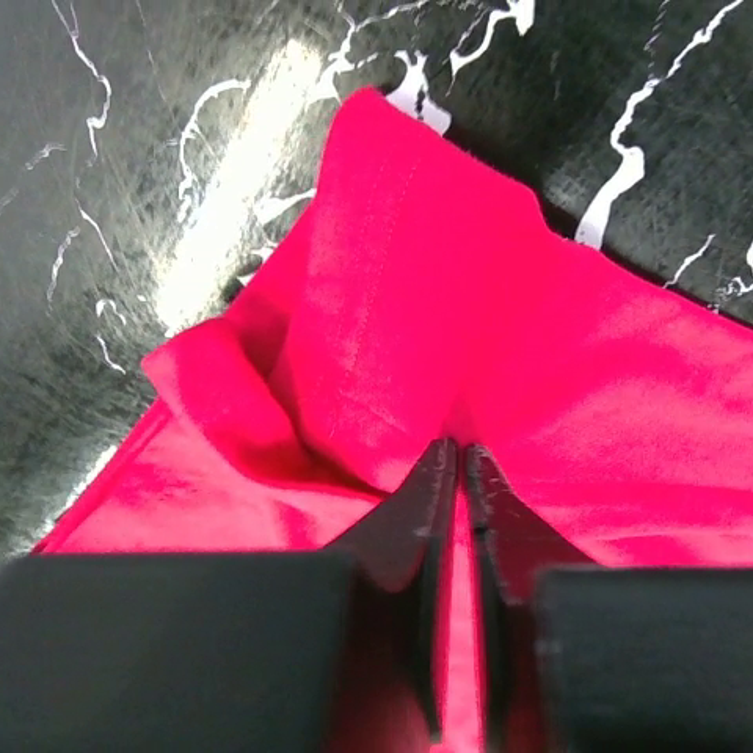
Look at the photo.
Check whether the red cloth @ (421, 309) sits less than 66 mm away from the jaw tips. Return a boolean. true
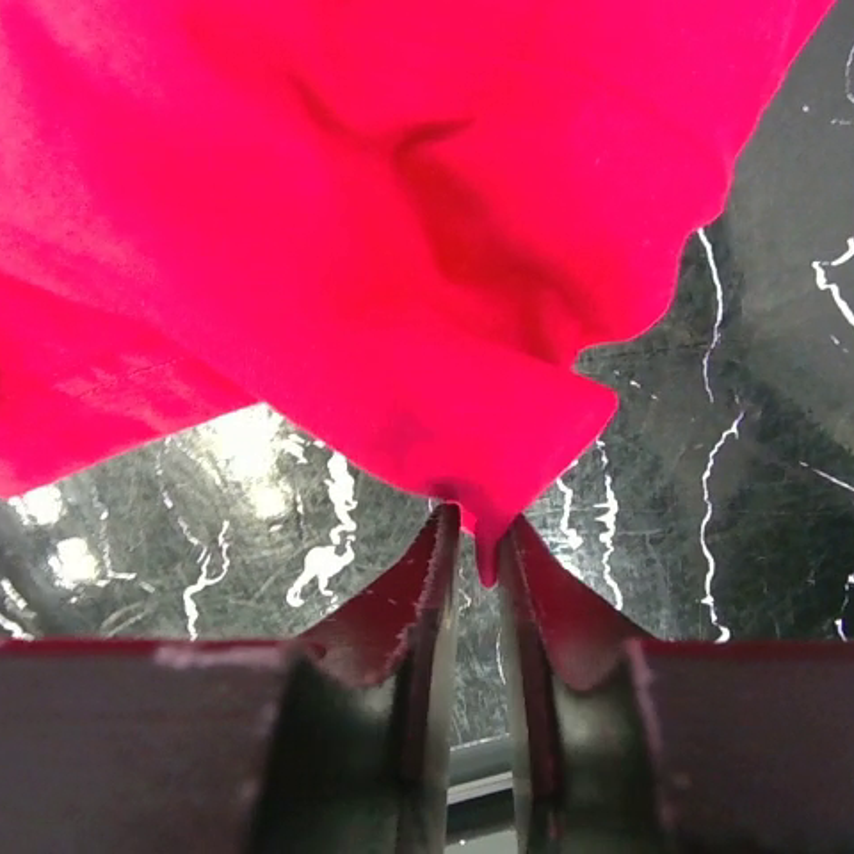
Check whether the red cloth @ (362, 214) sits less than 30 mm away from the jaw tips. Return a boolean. false
